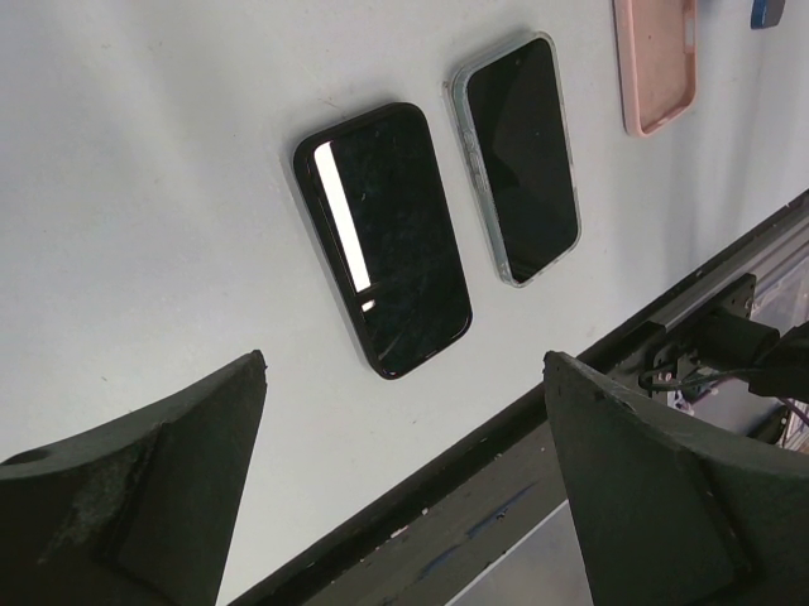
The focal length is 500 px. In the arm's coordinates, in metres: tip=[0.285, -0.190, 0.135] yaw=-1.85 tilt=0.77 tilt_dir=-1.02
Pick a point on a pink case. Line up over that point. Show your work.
Pink case: at (655, 28)
Going straight down, the gripper lands at: (267, 271)
Offset right in the picture: about 0.296 m
Offset up in the picture: about 0.137 m
Picture right, in the arm's axes = (cos(yaw), sin(yaw)) = (cos(-1.85), sin(-1.85)) = (-0.276, -0.961)
Picture up, in the arm's axes = (-sin(yaw), cos(yaw)) = (0.961, -0.276)
Move = offset right * picture right + offset up * picture up = 0.296 * (-0.276, -0.961) + 0.137 * (0.961, -0.276) = (0.050, -0.322) m
New position = tip + move = (0.285, -0.190) + (0.050, -0.322) = (0.335, -0.512) m
Length of the move = sqrt(0.050^2 + (-0.322)^2) = 0.326 m
Lined up already (within 0.02 m)? 0.326 >= 0.02, so no
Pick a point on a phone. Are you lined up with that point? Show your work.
Phone: at (369, 177)
Going straight down, the gripper lands at: (267, 271)
Offset right in the picture: about 0.055 m
Offset up in the picture: about 0.045 m
Picture right, in the arm's axes = (cos(yaw), sin(yaw)) = (cos(-1.85), sin(-1.85)) = (-0.276, -0.961)
Picture up, in the arm's axes = (-sin(yaw), cos(yaw)) = (0.961, -0.276)
Move = offset right * picture right + offset up * picture up = 0.055 * (-0.276, -0.961) + 0.045 * (0.961, -0.276) = (0.028, -0.065) m
New position = tip + move = (0.285, -0.190) + (0.028, -0.065) = (0.313, -0.255) m
Length of the move = sqrt(0.028^2 + (-0.065)^2) = 0.071 m
Lined up (within 0.02 m)? 0.071 >= 0.02, so no
